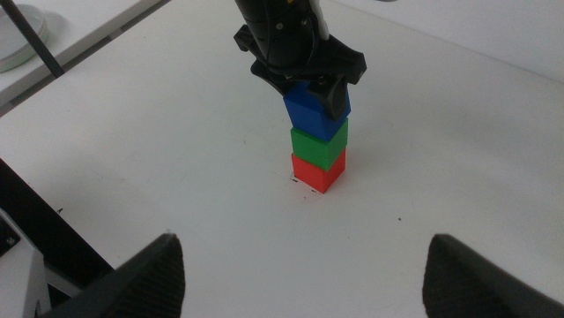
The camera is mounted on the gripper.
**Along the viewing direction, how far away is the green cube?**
46.2 centimeters

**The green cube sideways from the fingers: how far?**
3.1 centimeters to the right

